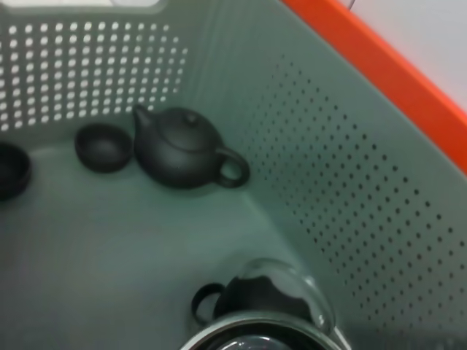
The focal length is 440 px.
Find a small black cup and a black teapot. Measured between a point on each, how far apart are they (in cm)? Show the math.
Small black cup: at (103, 147), depth ≈ 38.2 cm
Black teapot: at (182, 149), depth ≈ 37.2 cm
Gap across the image ≈ 6.9 cm
Depth gap = 38.2 − 37.2 = 1.0 cm
Distance = √(gap across the image² + depth gap²) = √(6.9² + 1.0²) = 7.0 cm
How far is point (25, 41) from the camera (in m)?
0.288
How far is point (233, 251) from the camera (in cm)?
37.4
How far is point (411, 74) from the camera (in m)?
0.266
